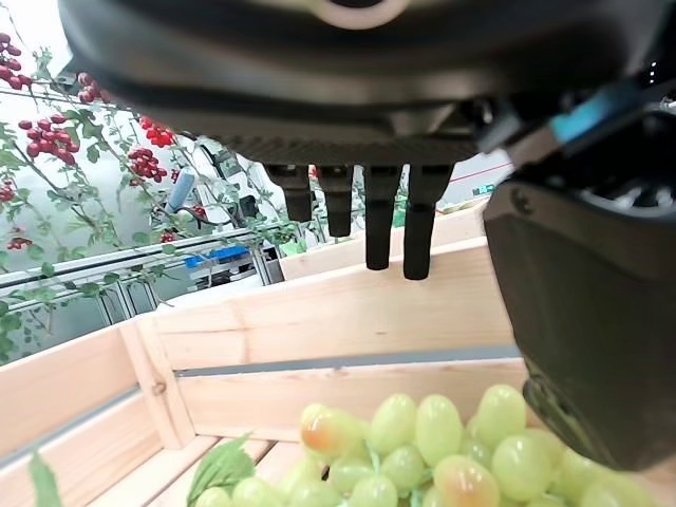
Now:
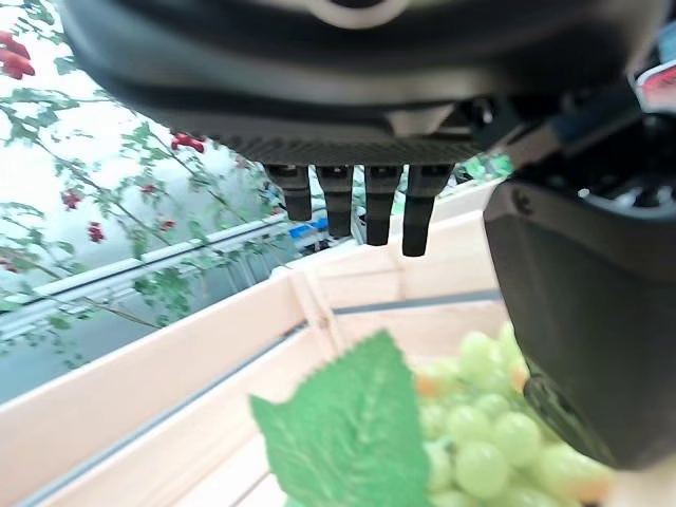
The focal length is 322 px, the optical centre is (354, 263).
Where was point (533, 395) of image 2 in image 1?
on the gripper
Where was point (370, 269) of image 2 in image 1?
[214, 327]
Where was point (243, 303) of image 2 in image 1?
[40, 365]
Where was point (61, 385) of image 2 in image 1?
out of view
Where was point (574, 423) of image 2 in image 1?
on the gripper
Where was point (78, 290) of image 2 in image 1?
out of view
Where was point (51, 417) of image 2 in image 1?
out of view
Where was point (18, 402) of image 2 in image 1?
out of view
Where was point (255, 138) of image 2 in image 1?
on the gripper
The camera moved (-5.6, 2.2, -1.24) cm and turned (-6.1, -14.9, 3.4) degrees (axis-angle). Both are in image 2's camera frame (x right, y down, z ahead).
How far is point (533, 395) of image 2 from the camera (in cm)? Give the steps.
In image 1: it moves with the camera, so can't triangulate
Estimated depth ≈ 9.4 cm
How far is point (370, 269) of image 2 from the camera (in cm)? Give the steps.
In image 1: (214, 327)
Lens distortion: small
Without the rotation = (214, 327) rotated by (6.1, 14.9, -3.4) degrees = (309, 294)
Shift in x = 309 - 370 = -61 px
Pixels from centre = 309 - 354 = -45 px
Depth = (focal length * move right - pixels from centre * move ahead) / shift = (322 * (-5.6) - (-45) * (-1.24)) / (-61) = (-1803.2 - 55.8) / (-61) = -1859 / (-61) = 30.5 cm
